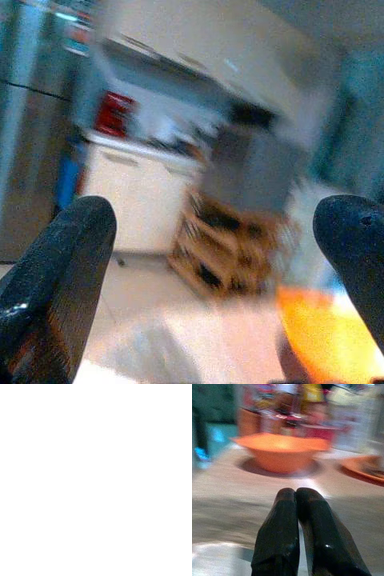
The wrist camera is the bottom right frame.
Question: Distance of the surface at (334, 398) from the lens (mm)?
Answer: 578mm from the camera.

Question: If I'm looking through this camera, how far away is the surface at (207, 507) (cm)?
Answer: I'd estimate 23.1cm.

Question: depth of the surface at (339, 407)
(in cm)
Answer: Roughly 57.0cm from the viewpoint.

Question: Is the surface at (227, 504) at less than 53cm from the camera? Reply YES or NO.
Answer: YES.

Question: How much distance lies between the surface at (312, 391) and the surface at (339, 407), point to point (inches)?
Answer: About 4.8in.

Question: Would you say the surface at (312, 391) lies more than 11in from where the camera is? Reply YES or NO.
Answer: YES.

